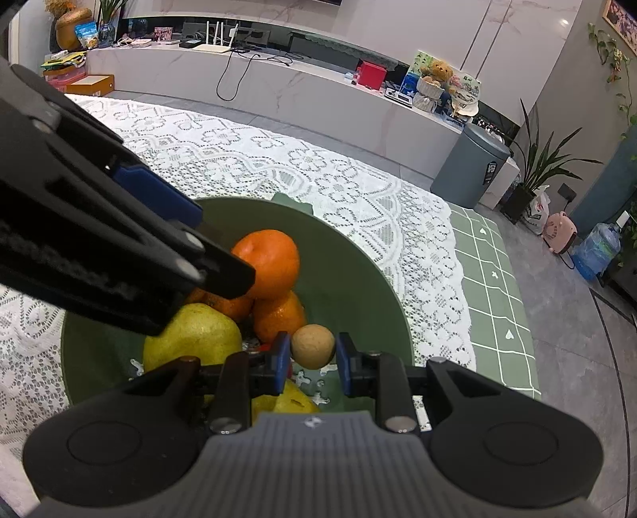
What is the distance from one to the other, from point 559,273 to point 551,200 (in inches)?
22.25

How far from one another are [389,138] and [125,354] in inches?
58.82

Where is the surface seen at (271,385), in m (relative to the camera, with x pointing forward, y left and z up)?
(0.092, 0.014, -0.038)

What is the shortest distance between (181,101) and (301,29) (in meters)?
0.785

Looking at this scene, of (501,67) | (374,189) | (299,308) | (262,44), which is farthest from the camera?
(262,44)

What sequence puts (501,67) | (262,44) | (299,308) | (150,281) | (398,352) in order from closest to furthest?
1. (150,281)
2. (398,352)
3. (299,308)
4. (501,67)
5. (262,44)

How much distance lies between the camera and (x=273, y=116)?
4.633 feet

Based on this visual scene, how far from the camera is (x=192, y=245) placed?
0.086 meters

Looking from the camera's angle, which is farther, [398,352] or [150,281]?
[398,352]

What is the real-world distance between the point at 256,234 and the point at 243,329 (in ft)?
0.245

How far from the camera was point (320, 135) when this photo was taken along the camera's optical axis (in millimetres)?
1436

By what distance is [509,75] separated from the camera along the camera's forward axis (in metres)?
1.117

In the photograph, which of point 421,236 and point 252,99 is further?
point 252,99

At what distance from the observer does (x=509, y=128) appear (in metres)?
1.339

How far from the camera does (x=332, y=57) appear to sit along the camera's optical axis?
4.535 feet

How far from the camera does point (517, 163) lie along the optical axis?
1407 mm

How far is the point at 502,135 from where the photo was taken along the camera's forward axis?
4.461 feet

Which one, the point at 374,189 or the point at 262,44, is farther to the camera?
the point at 262,44

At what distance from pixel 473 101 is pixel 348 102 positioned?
697 mm

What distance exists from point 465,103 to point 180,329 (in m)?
1.689

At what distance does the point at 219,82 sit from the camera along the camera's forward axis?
1303 millimetres

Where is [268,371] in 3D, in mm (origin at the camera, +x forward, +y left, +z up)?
(95, 15, -34)

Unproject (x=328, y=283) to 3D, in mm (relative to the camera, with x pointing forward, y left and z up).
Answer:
(219, -10, -10)
